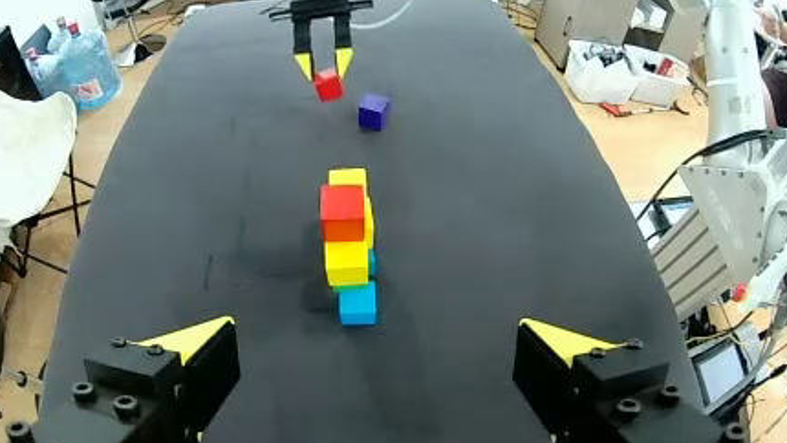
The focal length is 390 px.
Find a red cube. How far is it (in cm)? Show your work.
Location: (343, 202)
Edge pixels: (342, 185), (342, 240)
Size in pixels = 240 - 185 = 55 px
True size ≈ 3.9 cm
Depth = focal length × true size / size in pixels = 390 × 3.9 / 55 = 27.7 cm
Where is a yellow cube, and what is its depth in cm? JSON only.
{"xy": [346, 259], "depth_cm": 27.5}
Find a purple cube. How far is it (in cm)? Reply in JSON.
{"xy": [376, 107], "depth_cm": 47.1}
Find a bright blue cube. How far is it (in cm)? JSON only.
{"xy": [359, 299], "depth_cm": 31.2}
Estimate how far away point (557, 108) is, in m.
0.54
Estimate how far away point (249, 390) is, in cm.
28.3
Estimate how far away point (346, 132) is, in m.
0.48
